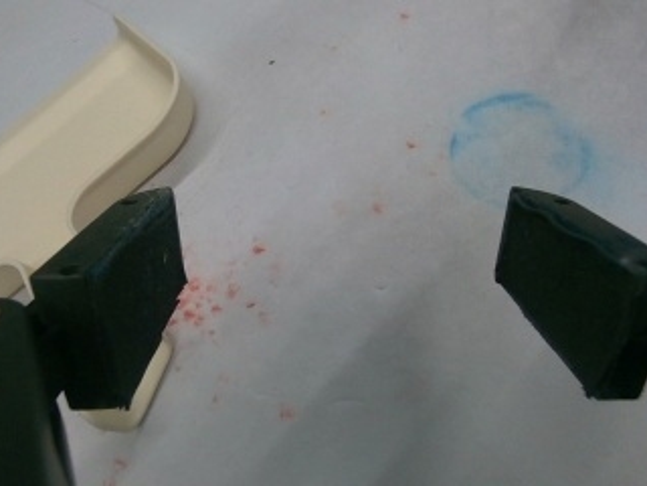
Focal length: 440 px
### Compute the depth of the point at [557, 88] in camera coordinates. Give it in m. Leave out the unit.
0.161

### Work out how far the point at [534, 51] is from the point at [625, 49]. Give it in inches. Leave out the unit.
1.2

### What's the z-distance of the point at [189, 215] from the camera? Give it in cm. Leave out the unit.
17.7

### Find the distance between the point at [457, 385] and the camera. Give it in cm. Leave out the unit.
12.6

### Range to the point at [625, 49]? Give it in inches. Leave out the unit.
6.3

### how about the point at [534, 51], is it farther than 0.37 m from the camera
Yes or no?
no

